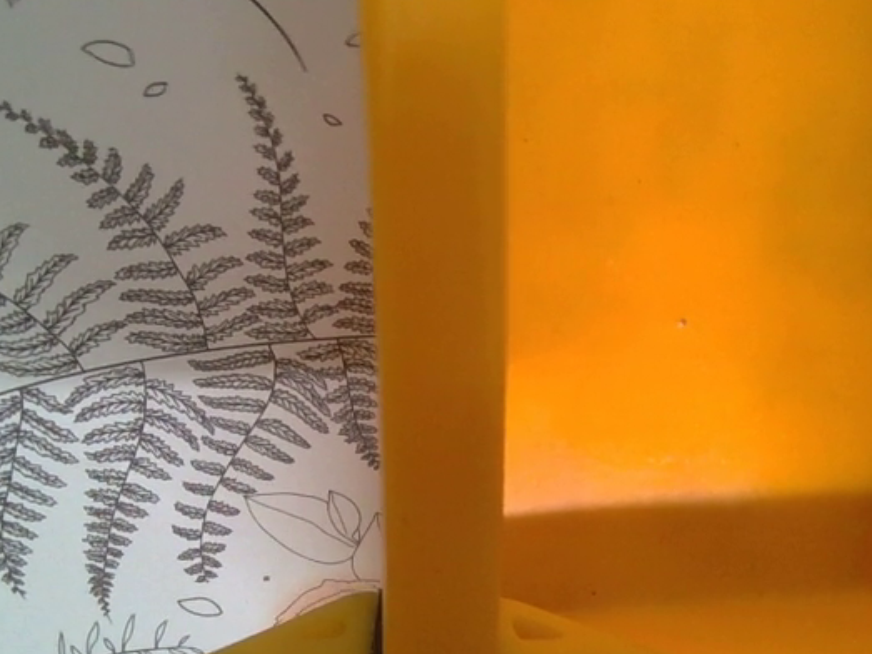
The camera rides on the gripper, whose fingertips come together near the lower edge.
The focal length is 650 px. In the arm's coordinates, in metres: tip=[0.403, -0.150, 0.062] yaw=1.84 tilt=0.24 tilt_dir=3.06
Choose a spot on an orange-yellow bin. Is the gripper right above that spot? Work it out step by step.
Orange-yellow bin: at (439, 322)
Going straight down, the gripper lands at: (431, 627)
Offset right in the image ~ -0.002 m
Offset up in the image ~ 0.047 m
Image right, in the arm's axes = (cos(yaw), sin(yaw)) = (cos(1.84), sin(1.84)) = (-0.266, 0.964)
Image up, in the arm's axes = (-sin(yaw), cos(yaw)) = (-0.964, -0.266)
Move = offset right * image right + offset up * image up = -0.002 * (-0.266, 0.964) + 0.047 * (-0.964, -0.266) = (-0.045, -0.014) m
Target = tip + move = (0.403, -0.150) + (-0.045, -0.014) = (0.358, -0.164) m
Length of the move = sqrt((-0.045)**2 + (-0.014)**2) = 0.047 m
Lined up (within 0.02 m)? 0.047 >= 0.02, so no
